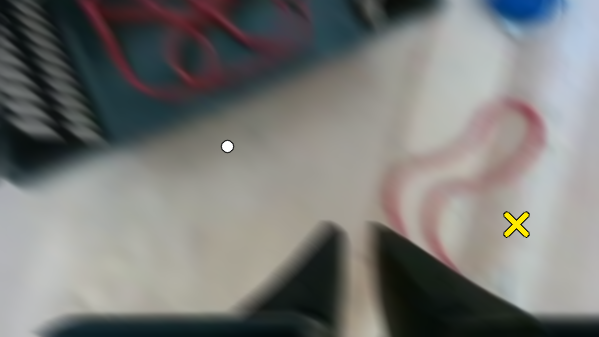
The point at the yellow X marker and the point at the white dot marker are 158 mm apart.
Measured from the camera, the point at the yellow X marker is 188 mm away.
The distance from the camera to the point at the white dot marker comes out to 183 mm.
